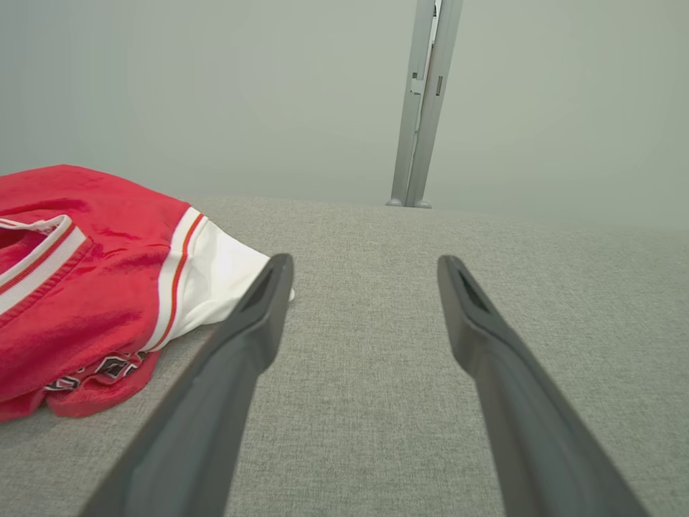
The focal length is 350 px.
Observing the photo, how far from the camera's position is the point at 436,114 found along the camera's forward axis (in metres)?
0.69

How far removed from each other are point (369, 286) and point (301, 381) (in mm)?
107

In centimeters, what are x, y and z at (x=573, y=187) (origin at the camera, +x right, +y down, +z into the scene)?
(52.1, -16.1, 77.3)

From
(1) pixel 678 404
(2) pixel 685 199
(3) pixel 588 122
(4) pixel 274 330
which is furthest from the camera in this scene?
(2) pixel 685 199

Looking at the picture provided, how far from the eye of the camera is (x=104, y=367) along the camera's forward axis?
202mm

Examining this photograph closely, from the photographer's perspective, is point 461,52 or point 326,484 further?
point 461,52

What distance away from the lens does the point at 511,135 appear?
0.71 metres

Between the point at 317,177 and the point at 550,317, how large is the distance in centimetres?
57.4

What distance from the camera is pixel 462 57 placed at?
0.63 meters

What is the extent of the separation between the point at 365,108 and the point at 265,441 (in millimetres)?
633

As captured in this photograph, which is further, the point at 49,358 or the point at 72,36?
the point at 72,36

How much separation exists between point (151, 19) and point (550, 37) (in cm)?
71.9

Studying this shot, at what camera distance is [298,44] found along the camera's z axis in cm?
62.0

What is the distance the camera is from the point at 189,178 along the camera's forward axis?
758 millimetres

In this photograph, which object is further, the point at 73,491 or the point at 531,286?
the point at 531,286

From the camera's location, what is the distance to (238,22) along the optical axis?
600 mm

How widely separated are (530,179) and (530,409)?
0.82 metres

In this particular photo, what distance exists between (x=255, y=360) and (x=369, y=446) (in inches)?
5.76

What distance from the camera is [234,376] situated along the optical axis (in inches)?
2.74

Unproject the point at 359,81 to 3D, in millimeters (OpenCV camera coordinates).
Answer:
(28, -337, 655)

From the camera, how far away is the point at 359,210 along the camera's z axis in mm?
445

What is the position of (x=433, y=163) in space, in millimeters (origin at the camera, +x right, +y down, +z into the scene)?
(193, -205, 743)

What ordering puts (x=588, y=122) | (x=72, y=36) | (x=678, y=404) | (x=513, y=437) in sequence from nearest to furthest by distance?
(x=513, y=437) < (x=678, y=404) < (x=72, y=36) < (x=588, y=122)
